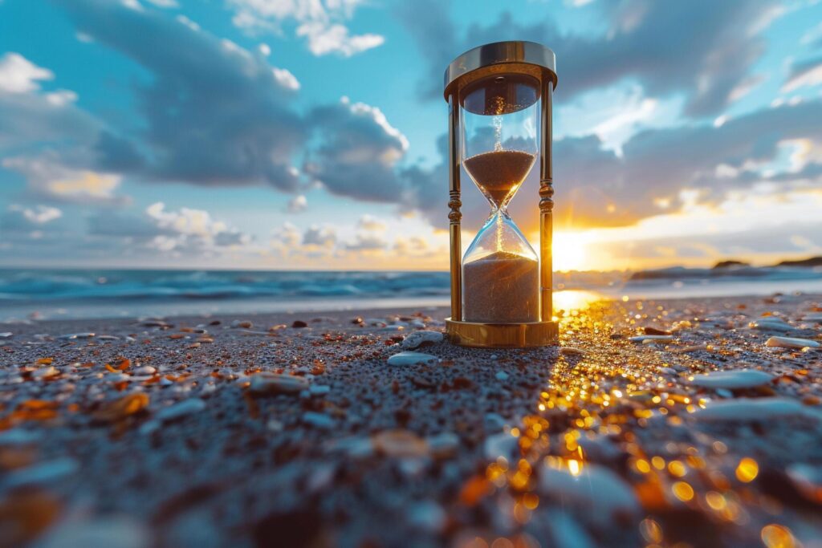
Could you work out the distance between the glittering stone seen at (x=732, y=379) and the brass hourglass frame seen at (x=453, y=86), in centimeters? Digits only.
17.7
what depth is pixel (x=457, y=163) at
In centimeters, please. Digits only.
24.7
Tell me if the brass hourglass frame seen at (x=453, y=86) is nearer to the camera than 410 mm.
yes
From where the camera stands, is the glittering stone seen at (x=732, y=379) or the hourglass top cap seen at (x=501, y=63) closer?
glittering stone
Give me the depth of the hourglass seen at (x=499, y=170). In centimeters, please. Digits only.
22.7
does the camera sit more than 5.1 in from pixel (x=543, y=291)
yes
